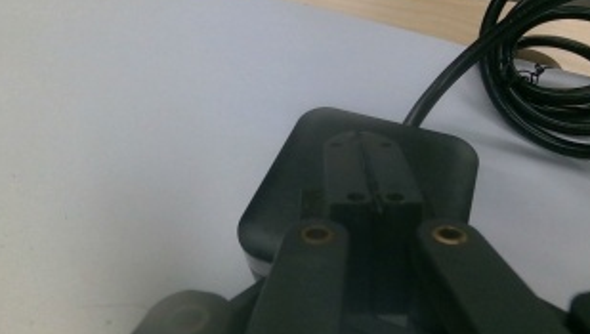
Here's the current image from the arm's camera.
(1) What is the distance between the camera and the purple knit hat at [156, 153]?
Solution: Not in view.
(2) Which is farther out, the surface at [422, 228] or the adapter at [289, 191]?
Solution: The adapter at [289, 191].
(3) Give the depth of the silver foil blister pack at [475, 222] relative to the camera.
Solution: Not in view.
(4) Is the surface at [287, 208] in excess of 23 centimeters from the lens?
Solution: Nope.
(5) So how far away from us is the surface at [207, 48] in this picture?
Solution: About 26.9 centimeters.
